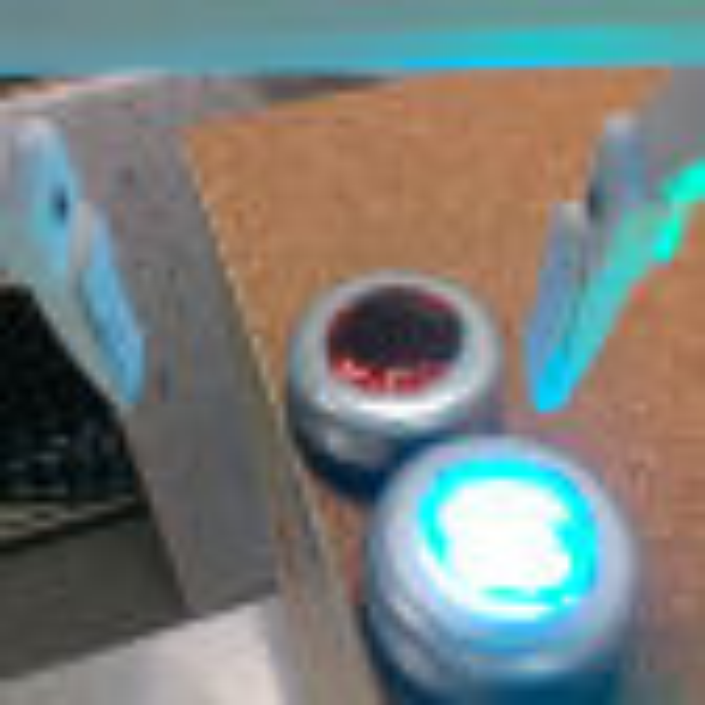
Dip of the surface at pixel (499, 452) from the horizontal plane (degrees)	17
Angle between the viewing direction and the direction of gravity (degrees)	44
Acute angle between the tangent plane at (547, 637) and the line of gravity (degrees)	59
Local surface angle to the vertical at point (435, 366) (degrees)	78
